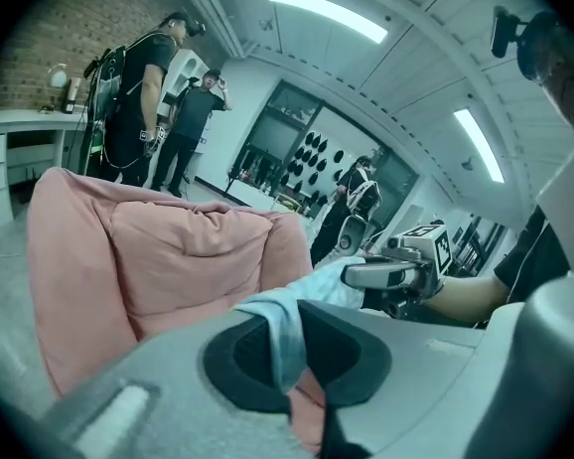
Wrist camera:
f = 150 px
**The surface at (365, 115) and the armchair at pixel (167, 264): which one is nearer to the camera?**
armchair at pixel (167, 264)

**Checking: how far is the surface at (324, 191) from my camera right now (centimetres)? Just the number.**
289.5

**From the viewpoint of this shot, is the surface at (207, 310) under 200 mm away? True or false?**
False.

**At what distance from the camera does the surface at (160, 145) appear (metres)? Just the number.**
1.439

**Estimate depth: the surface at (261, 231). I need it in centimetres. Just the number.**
40.3

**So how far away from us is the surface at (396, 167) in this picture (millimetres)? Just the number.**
2585

